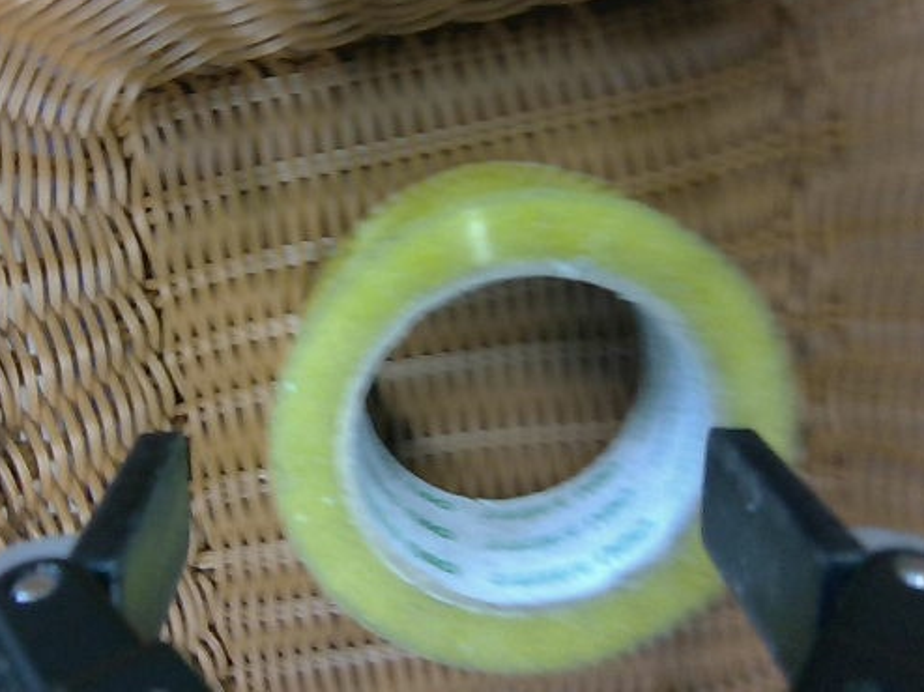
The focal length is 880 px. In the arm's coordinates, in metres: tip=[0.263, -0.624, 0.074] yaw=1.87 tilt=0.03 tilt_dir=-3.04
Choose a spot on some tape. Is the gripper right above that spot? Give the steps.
Tape: at (556, 578)
Going straight down, the gripper lands at: (430, 345)
Error right in the picture ≈ 0.026 m
Error up in the picture ≈ -0.042 m
Picture right, in the arm's axes = (cos(yaw), sin(yaw)) = (cos(1.87), sin(1.87)) = (-0.295, 0.956)
Picture up, in the arm's axes = (-sin(yaw), cos(yaw)) = (-0.956, -0.295)
Move = error right × picture right + error up × picture up = 0.026 × (-0.295, 0.956) + (-0.042) × (-0.956, -0.295) = (0.032, 0.037) m
Target = tip + move = (0.263, -0.624) + (0.032, 0.037) = (0.295, -0.587) m
Length of the move = √(0.032² + 0.037²) = 0.049 m
Lined up (within 0.02 m)? 0.049 ≥ 0.02, so no
